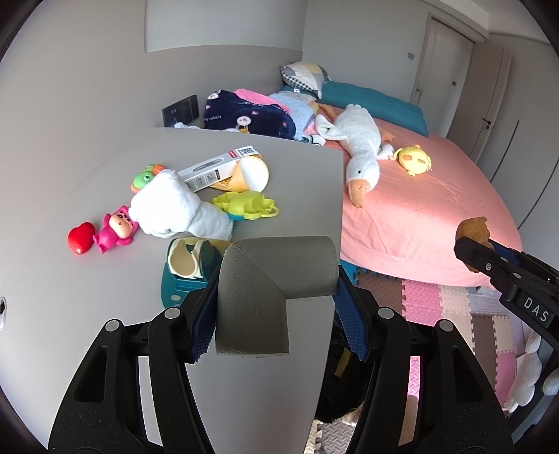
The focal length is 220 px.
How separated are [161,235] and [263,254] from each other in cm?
16.3

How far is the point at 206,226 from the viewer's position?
22.0 centimetres

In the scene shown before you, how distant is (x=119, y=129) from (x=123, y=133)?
0.018m

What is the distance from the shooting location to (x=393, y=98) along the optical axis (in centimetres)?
160.5

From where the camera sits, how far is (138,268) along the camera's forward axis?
197 millimetres

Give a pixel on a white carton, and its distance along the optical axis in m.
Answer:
(217,168), 0.269 m

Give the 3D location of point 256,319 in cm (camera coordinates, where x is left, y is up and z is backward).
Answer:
(1.0, -4.1, -8.5)

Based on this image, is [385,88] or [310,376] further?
[385,88]

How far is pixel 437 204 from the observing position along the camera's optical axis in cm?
82.6

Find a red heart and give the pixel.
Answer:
[81, 238]

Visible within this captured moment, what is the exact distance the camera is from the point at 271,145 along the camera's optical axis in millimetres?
408

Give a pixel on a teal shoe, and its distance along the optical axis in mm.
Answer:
[185, 272], 161 mm

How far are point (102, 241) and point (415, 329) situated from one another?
283 mm

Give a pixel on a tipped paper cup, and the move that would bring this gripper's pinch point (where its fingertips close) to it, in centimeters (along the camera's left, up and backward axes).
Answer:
[250, 173], offset (4.1, 10.1, -15.3)

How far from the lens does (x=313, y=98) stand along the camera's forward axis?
149.7 cm

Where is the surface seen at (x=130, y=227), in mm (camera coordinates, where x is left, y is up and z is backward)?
(178, -6, -212)

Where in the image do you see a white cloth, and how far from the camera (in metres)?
(175, 210), 0.195 metres

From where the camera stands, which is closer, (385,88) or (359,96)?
(359,96)

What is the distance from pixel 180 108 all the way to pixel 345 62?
2.586 meters

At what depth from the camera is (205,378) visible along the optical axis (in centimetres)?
13.4

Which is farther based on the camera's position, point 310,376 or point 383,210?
point 383,210

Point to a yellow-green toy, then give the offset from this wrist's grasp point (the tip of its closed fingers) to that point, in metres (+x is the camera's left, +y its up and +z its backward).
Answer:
(245, 206), offset (0.038, 0.052, -0.101)

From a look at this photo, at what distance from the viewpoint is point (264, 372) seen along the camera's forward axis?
0.145 m
